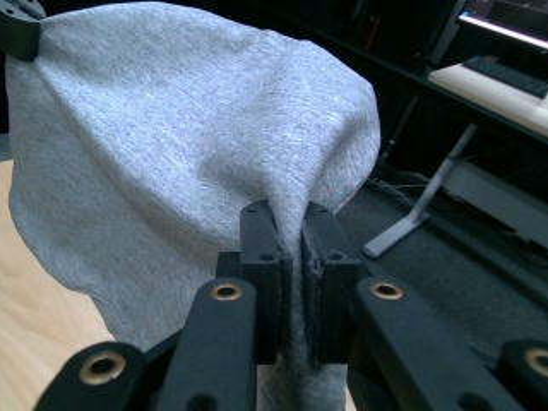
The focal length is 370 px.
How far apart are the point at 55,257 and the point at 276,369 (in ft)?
0.548

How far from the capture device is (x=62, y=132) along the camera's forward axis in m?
0.181

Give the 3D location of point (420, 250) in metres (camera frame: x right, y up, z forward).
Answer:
(0.638, -0.199, 1.669)

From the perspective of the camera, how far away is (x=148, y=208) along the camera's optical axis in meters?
0.153

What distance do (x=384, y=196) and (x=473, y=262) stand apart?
49.9cm

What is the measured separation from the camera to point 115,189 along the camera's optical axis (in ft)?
0.561

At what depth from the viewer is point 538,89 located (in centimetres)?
119.6

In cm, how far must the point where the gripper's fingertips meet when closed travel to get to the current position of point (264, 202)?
0.9

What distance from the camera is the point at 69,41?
0.559 ft

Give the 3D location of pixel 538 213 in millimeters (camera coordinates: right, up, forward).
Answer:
(996, -29, 1460)

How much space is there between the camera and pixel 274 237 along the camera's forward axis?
0.288 ft

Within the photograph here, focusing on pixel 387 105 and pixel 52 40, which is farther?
pixel 387 105

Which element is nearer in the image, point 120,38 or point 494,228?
point 120,38

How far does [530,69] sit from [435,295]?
0.883m

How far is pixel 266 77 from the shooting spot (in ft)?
0.518

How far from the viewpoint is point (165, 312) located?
17.1cm

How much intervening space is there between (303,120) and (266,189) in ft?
0.093

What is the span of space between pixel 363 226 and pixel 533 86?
0.795 m

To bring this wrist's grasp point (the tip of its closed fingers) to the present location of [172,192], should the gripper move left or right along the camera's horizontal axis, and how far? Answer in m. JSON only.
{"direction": "left", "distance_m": 0.040}

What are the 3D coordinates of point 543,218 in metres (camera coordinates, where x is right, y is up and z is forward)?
(1.012, -0.048, 1.456)

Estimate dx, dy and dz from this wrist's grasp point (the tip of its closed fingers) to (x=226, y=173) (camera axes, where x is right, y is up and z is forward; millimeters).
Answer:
(-18, 18, 17)

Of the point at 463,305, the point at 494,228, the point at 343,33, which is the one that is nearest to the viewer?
the point at 463,305

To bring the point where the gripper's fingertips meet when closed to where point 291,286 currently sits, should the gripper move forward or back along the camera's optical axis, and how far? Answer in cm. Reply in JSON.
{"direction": "back", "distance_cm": 2.2}

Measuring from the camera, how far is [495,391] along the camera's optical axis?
50 mm

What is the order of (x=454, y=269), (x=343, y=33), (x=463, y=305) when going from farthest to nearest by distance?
(x=343, y=33) > (x=454, y=269) > (x=463, y=305)

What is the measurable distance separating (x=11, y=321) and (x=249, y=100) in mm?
373
